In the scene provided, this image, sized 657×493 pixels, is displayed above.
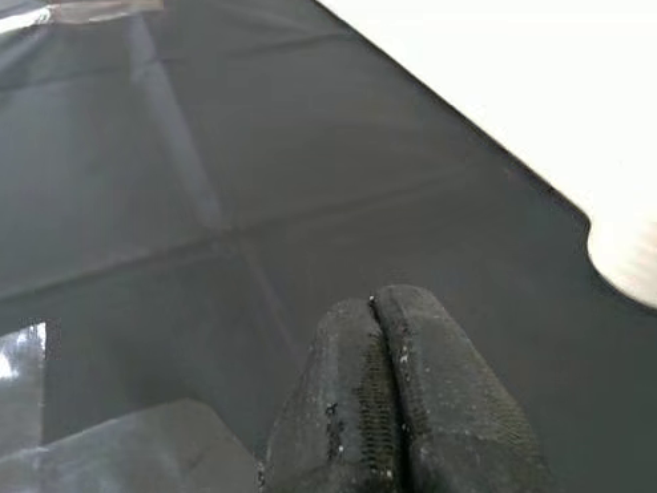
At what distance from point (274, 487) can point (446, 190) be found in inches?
9.80

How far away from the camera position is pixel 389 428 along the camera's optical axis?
6.3 centimetres

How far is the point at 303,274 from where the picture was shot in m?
0.245

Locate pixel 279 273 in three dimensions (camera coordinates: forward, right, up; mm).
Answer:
(246, -22, -12)

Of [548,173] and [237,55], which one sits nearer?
[548,173]

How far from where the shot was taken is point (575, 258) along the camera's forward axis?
0.251m

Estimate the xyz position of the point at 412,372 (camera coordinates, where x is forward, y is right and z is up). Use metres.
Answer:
(0.069, 0.011, -0.016)

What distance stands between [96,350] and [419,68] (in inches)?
12.26

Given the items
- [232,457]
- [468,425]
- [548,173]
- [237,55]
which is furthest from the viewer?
[237,55]

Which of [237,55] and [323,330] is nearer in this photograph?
[323,330]

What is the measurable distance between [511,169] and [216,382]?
0.672 ft

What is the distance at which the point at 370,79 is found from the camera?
40.6 cm

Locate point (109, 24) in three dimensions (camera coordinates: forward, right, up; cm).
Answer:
(52.6, -21.0, 21.4)

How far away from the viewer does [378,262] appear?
9.84 inches

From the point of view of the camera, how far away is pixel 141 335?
0.729 ft

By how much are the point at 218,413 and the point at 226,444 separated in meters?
0.012

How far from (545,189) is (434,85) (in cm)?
14.2

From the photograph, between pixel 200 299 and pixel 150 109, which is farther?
pixel 150 109

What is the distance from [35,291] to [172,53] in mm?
281

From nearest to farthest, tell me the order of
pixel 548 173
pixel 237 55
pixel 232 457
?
pixel 232 457 → pixel 548 173 → pixel 237 55

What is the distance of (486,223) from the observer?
27.0cm

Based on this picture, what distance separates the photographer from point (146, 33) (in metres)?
0.497

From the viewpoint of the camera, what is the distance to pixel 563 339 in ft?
0.701
